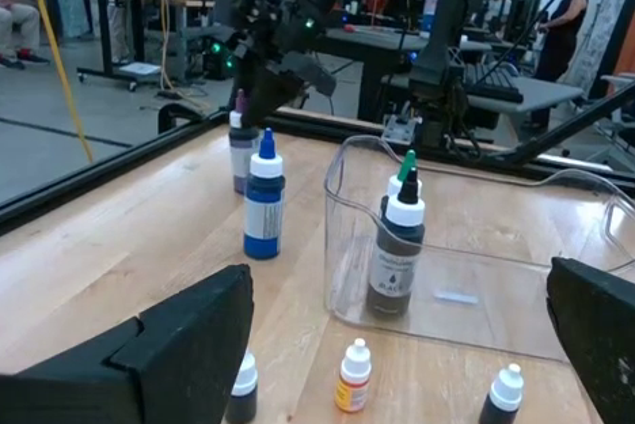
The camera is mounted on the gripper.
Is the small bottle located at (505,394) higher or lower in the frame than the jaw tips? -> In the frame, the small bottle located at (505,394) appears lower than the jaw tips.
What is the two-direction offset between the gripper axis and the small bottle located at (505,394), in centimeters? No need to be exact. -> Aligning the claw with the small bottle located at (505,394) in the gripper's frame takes 8 centimeters right and 14 centimeters down.
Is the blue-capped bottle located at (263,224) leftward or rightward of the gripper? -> The blue-capped bottle located at (263,224)? left.
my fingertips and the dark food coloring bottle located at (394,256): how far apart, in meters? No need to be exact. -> It's 0.21 meters.
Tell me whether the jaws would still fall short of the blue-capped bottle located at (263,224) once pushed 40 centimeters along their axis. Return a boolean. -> false
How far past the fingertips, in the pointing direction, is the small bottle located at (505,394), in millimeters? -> Approximately 103 millimeters.
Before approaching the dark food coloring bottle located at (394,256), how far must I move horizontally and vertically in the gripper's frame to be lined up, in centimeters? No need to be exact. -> It's 2 centimeters right and 9 centimeters down in the gripper's frame.
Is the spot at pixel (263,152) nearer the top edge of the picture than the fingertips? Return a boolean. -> True.
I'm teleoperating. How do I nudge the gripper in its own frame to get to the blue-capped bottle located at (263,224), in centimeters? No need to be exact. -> Measured from the fingertips in the end effector's frame, the blue-capped bottle located at (263,224) lies 9 centimeters left, 10 centimeters down and 26 centimeters forward.
